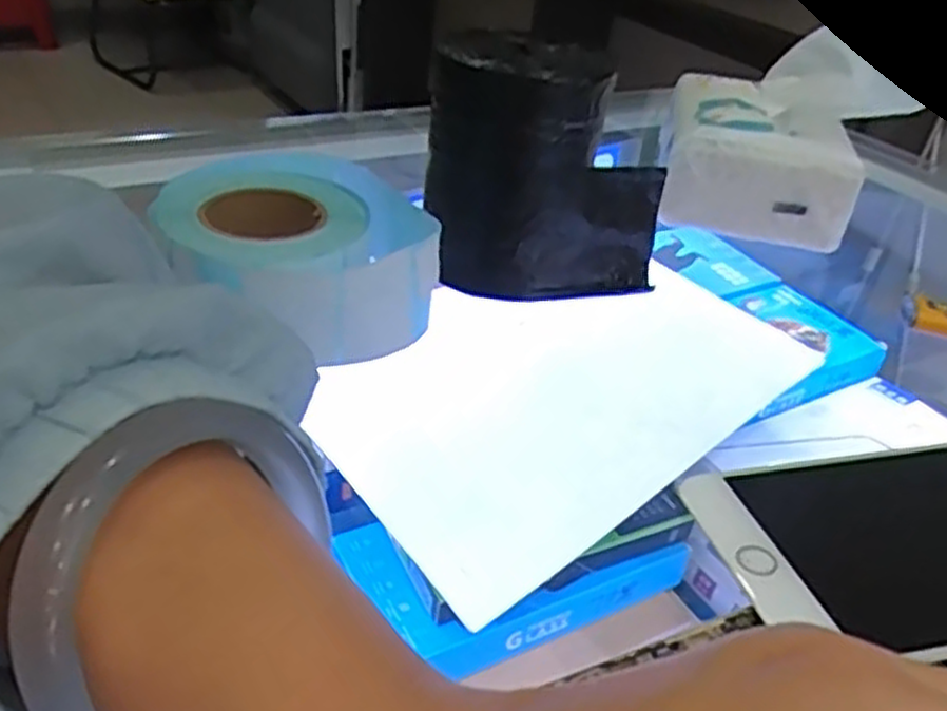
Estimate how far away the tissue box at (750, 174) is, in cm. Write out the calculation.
Edge pixels: (661, 139), (863, 182)
True span: about 11.1 cm
Apparent span = sqrt((863 - 661)^2 + (182 - 139)^2) = 207 px
Focal length: about 810 px
Depth = focal length * true span / apparent span = 810 * 11.1 / 207 = 43.4 cm
